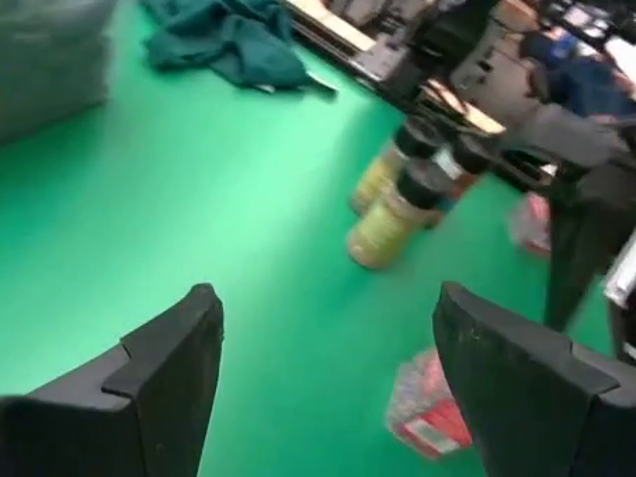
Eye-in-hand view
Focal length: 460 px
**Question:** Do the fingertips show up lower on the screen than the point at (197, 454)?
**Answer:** No.

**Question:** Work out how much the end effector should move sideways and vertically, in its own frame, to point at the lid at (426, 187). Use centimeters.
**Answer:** Right by 10.0 cm and down by 3.5 cm.

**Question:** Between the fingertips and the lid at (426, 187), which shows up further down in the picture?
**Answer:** The fingertips.

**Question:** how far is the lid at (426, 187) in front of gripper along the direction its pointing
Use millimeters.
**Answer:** 250 mm.

